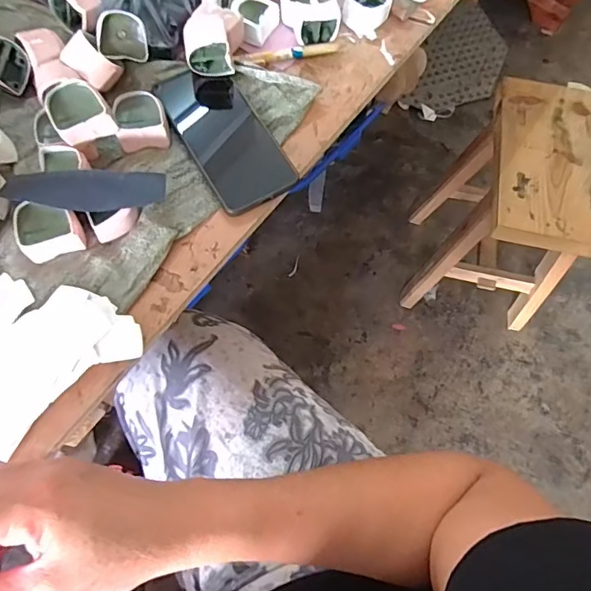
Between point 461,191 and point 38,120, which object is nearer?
point 38,120

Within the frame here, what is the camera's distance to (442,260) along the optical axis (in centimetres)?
97.2

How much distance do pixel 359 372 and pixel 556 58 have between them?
1.183 m

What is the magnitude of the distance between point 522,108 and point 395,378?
0.611 metres

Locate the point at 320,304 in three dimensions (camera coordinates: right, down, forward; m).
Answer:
(0.062, 0.021, 1.170)

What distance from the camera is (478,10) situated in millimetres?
1521

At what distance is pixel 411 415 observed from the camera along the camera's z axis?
107.7 cm

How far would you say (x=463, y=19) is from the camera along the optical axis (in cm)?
150.5

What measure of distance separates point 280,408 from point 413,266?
78.6cm

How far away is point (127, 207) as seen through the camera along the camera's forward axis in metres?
0.414

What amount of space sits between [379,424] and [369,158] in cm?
70.0

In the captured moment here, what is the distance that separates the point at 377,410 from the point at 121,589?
0.875 meters

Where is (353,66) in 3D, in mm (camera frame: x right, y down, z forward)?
(63, -248, 518)

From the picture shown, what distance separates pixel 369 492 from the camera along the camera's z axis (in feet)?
1.037

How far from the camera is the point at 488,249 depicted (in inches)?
41.00

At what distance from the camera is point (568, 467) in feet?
3.425

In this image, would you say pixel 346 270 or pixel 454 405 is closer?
pixel 454 405

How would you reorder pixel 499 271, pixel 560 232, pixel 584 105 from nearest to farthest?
1. pixel 560 232
2. pixel 584 105
3. pixel 499 271

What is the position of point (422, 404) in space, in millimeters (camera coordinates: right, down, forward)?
(288, 245, 1085)

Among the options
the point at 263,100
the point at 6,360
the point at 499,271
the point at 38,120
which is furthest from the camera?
the point at 499,271

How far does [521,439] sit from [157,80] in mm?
1020

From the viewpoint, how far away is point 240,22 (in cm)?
49.0

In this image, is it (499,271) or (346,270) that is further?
(346,270)
